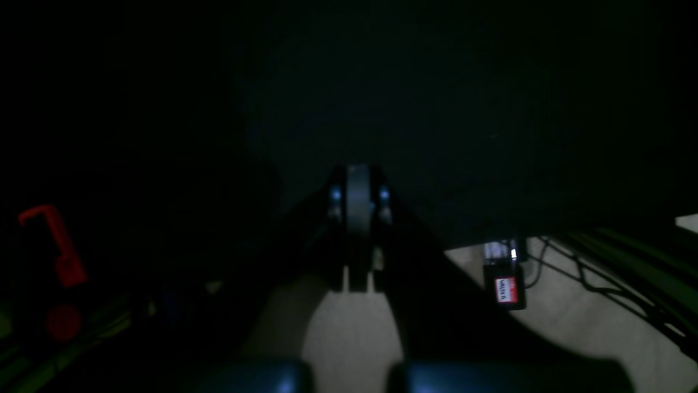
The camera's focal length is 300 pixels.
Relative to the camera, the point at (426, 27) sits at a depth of 148 mm.
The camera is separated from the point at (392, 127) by 160 mm.
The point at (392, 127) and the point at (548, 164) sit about 83 mm from each other.
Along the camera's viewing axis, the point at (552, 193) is 154 mm out.
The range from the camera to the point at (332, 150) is 166 mm.
